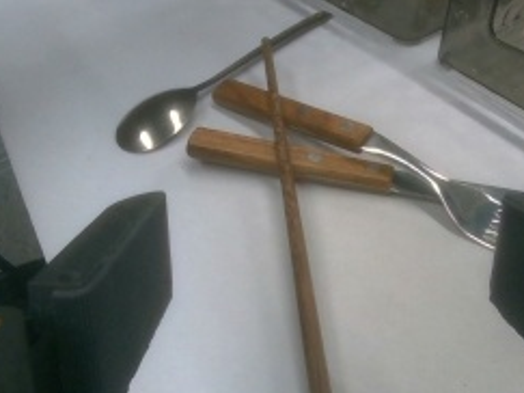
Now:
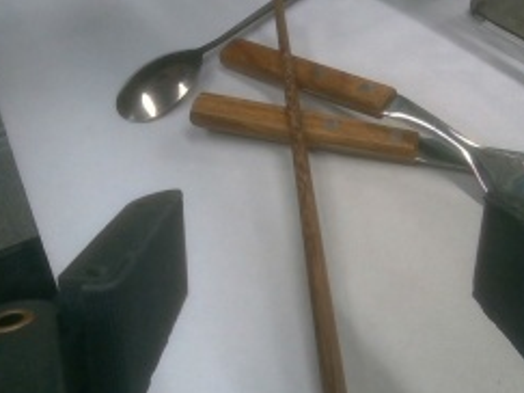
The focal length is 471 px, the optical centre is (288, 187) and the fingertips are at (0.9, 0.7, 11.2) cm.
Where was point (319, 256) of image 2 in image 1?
[305, 273]
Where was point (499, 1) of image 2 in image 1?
[462, 52]
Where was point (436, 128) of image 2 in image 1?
[409, 163]
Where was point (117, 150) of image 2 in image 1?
[116, 177]
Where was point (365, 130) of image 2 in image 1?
[346, 163]
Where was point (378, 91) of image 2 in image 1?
[357, 129]
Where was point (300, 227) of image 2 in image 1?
[288, 248]
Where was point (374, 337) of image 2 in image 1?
[355, 347]
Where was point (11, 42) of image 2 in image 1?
[14, 74]
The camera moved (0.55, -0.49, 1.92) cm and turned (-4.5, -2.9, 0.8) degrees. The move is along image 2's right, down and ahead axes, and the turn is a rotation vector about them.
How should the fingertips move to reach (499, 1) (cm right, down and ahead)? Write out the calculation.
Match in image 1: (462, 52)
Lens distortion: small
With the camera's turn undone = (462, 52) rotated by (4.5, 2.9, -0.8) degrees = (492, 5)
Disparity in x = 492 - 499 = -7 px, too small to triangulate
Depth by eye ≈ 23.8 cm
Right of the camera ≈ 10.8 cm
Down from the camera ≈ -9.5 cm
From the fingertips = (right, down, depth) - fingertips = (10.8, -9.5, 23.8) - (0.9, 0.7, 11.2) = (9.9, -10.2, 12.6) cm
Between the fingers? no
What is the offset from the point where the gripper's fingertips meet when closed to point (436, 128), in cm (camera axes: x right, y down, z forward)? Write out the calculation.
Match in image 1: (409, 163)
Lens distortion: small
With the camera's turn undone = (409, 163) rotated by (4.5, 2.9, -0.8) degrees = (435, 123)
Disparity in y = 123 - 128 = -5 px, too small to triangulate
Depth by eye ≈ 18.8 cm
Right of the camera = (x - centre x) · depth / focal length = (436 - 288) · 18.8 / 471 = 5.9 cm
Down from the camera = (y - centre y) · depth / focal length = (128 - 187) · 18.8 / 471 = -2.4 cm
From the fingertips = (right, down, depth) - fingertips = (5.9, -2.4, 18.8) - (0.9, 0.7, 11.2) = (5.0, -3.1, 7.6) cm
Between the fingers? no
